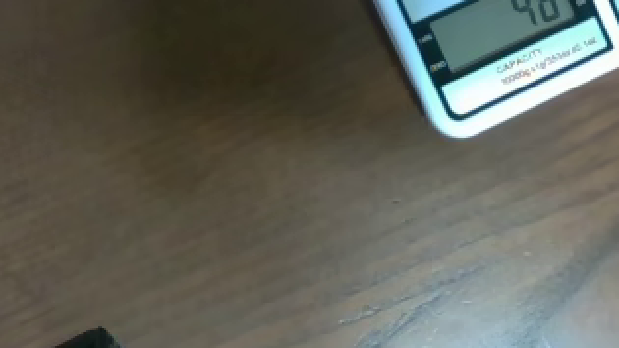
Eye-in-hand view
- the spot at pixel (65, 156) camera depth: 24.9 cm
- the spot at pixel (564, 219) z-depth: 23.3 cm
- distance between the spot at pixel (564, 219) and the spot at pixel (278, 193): 10.9 cm
